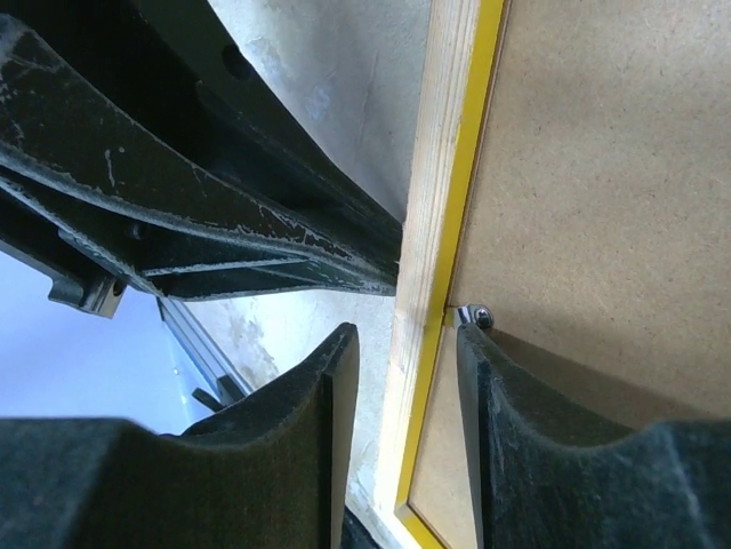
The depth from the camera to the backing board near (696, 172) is 3.4 inches.
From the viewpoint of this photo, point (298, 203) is 6.3 inches away.
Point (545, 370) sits 5.2 inches from the camera.
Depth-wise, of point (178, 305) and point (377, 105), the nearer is point (377, 105).
